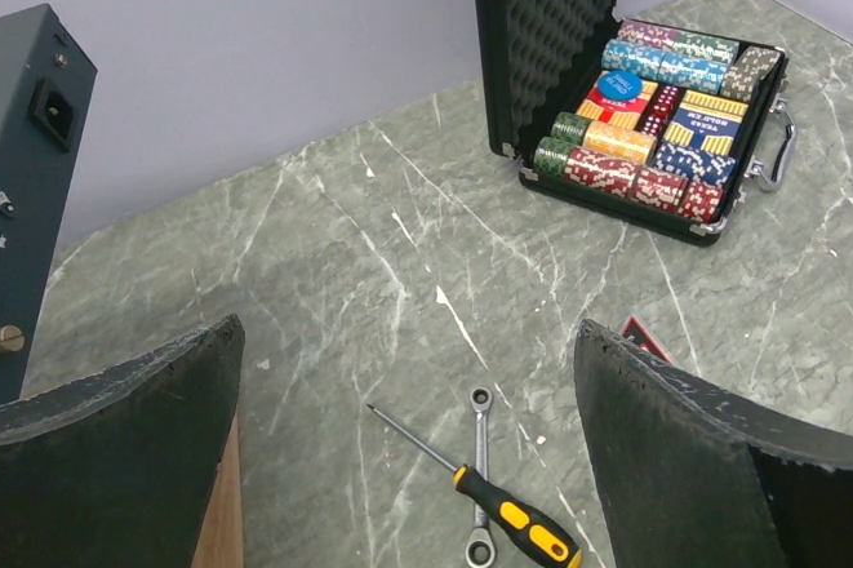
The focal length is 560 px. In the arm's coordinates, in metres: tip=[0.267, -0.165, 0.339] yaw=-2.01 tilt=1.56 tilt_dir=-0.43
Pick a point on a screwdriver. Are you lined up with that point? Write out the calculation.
Screwdriver: pixel (503, 511)
Where the gripper would land if it went straight down: (470, 563)
Gap right in the image ≈ 0.026 m
Gap up in the image ≈ 0.029 m
Image right, in the arm's axes = (cos(yaw), sin(yaw)) = (cos(-2.01), sin(-2.01)) = (-0.425, -0.905)
Image up, in the arm's axes = (-sin(yaw), cos(yaw)) = (0.905, -0.425)
Move = gap right · image right + gap up · image up = 0.026 · (-0.425, -0.905) + 0.029 · (0.905, -0.425) = (0.015, -0.036) m
Goal = tip + move = (0.267, -0.165) + (0.015, -0.036) = (0.282, -0.201) m
Distance to move = √(0.015² + (-0.036)²) = 0.039 m
Lined up (within 0.02 m)? 0.039 ≥ 0.02, so no
